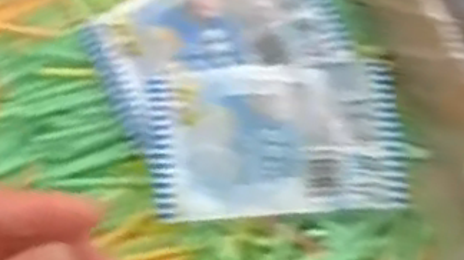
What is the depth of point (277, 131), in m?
0.382
